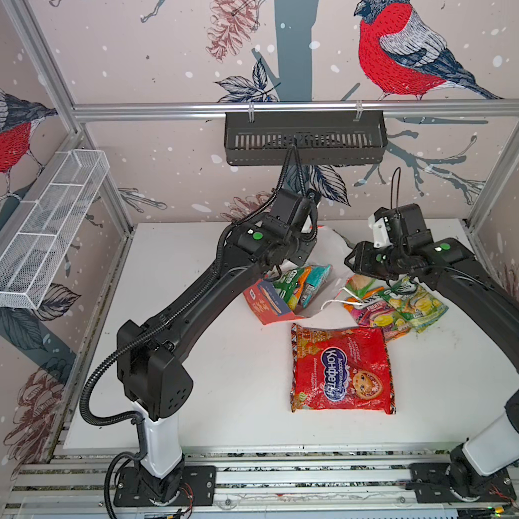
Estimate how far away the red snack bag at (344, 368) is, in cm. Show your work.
Endpoints: (342, 411), (345, 324)
True span ≈ 21.3 cm
Apparent span = √((345 - 342)² + (411 - 324)²) = 87 px
Focal length ≈ 360 px
Distance = focal length × true span / apparent span = 360 × 21.3 / 87 = 88.1 cm
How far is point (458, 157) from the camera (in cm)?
108.4
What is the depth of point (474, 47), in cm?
86.0
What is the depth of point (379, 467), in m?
0.783
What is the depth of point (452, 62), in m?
0.886
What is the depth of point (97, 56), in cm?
85.6
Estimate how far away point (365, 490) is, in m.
0.747
